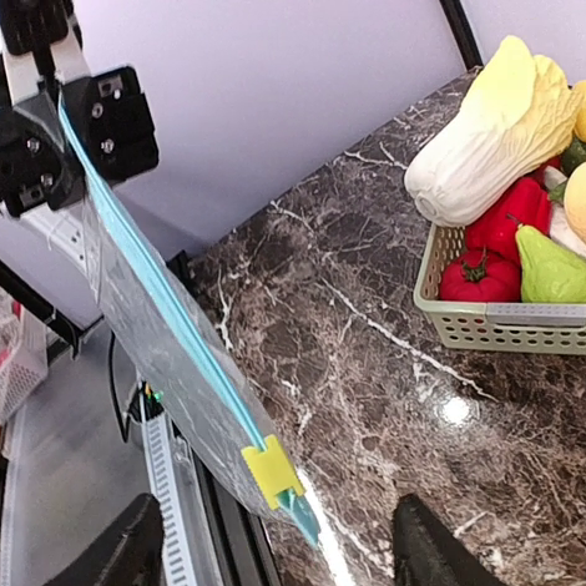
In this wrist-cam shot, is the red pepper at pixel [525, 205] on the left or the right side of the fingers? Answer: right
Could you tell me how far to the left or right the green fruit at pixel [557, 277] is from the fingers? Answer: right 21.0 centimetres
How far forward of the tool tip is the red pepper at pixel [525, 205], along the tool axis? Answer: 27.1 centimetres
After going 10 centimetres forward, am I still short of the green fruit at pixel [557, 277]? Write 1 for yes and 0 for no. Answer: 1
